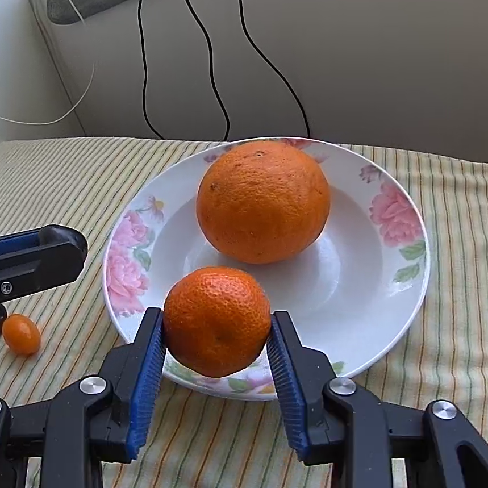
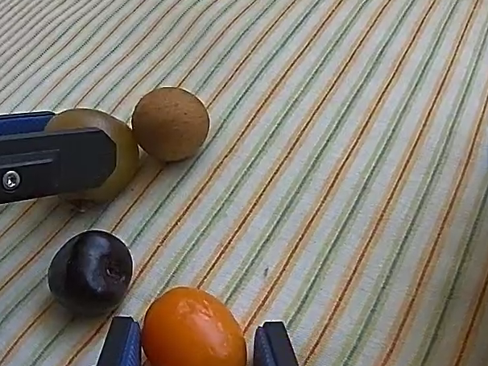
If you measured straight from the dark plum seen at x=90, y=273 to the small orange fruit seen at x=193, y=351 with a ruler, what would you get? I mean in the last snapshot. In the real scene, the dark plum seen at x=90, y=273 and the small orange fruit seen at x=193, y=351 are separated by 3.7 centimetres, point to point.
